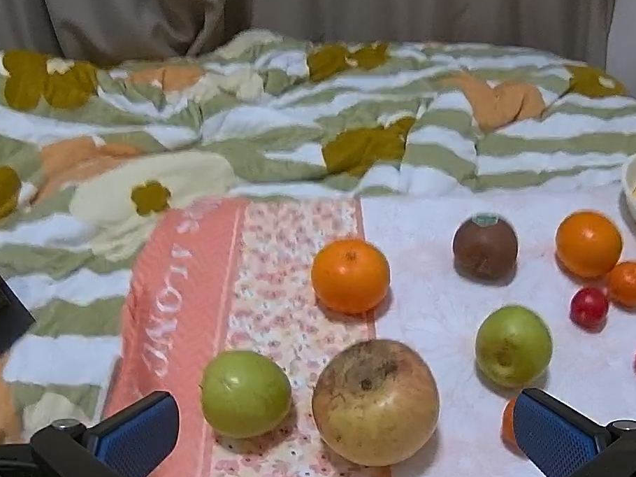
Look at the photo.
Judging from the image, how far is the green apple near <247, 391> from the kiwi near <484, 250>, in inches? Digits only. 8.3
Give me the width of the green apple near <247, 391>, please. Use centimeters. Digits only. 5.4
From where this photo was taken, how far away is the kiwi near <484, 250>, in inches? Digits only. 15.6
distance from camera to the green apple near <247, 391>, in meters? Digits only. 0.292
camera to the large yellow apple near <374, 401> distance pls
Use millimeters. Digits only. 266
